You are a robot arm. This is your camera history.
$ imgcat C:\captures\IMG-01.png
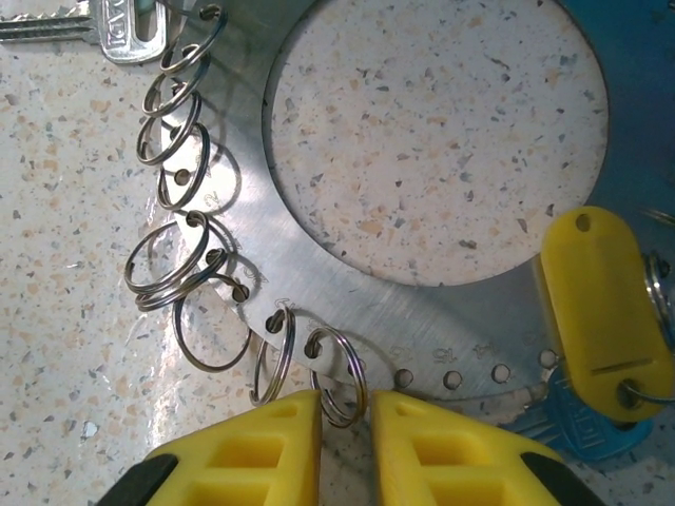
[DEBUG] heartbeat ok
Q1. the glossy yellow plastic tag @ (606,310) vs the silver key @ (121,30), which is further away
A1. The silver key

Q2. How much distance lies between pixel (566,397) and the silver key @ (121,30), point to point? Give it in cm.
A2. Roughly 15.0 cm

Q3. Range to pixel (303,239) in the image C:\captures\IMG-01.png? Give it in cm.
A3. Roughly 10.5 cm

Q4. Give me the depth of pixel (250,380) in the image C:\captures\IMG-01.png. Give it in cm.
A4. Roughly 10.3 cm

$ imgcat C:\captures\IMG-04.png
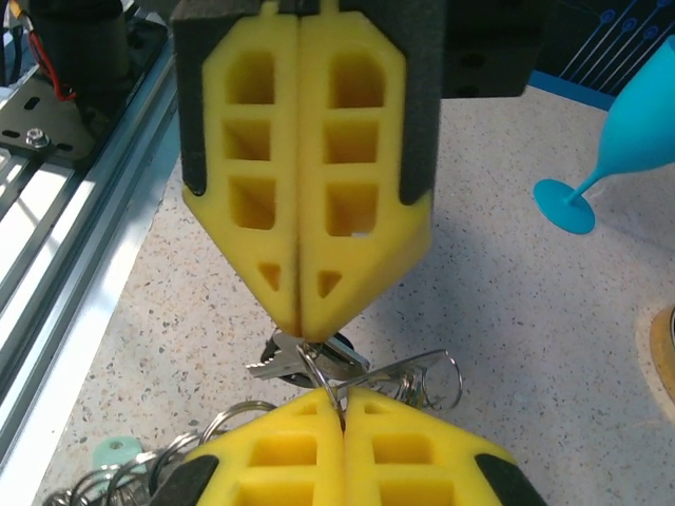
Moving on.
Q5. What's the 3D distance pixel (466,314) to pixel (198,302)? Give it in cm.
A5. Roughly 20.1 cm

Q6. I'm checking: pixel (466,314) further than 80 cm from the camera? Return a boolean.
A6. False

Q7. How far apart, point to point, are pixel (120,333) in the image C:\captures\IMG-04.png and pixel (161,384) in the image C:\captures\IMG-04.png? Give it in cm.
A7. Roughly 4.1 cm

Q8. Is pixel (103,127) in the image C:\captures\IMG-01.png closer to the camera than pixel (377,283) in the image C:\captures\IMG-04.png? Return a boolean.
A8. False

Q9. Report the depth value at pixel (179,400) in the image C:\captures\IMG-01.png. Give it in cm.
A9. Roughly 10.4 cm

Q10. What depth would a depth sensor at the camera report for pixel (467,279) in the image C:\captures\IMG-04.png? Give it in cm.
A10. Roughly 34.7 cm

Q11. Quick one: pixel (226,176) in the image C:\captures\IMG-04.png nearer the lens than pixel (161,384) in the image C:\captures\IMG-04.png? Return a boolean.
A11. True

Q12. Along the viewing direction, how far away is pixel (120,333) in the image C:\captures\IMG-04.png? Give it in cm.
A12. Roughly 24.5 cm

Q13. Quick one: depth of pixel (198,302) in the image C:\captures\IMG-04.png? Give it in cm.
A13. Roughly 27.0 cm

